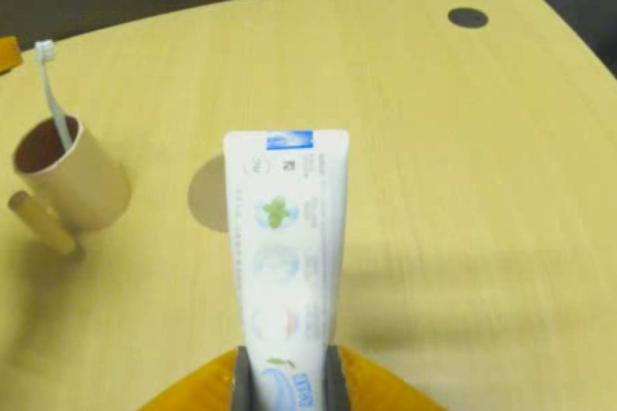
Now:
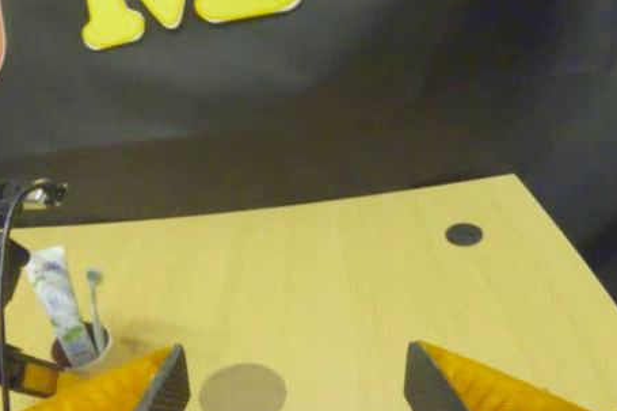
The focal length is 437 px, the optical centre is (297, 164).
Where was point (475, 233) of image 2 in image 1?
[480, 17]
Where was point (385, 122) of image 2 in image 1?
out of view
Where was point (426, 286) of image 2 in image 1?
[431, 61]
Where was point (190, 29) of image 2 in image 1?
out of view
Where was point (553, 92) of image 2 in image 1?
out of view
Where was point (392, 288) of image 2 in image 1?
[396, 64]
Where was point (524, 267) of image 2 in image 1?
[535, 52]
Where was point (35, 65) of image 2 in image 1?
out of view
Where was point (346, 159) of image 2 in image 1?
out of view
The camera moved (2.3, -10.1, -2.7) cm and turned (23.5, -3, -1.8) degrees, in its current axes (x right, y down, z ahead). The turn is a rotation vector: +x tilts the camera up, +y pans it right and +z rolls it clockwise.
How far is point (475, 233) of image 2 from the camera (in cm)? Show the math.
Match in image 1: (480, 17)
Lens distortion: too large to triangulate
Estimated depth ≈ 59.5 cm
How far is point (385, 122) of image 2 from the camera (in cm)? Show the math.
Match in image 1: out of view, so can't triangulate
Estimated depth ≈ 66.8 cm
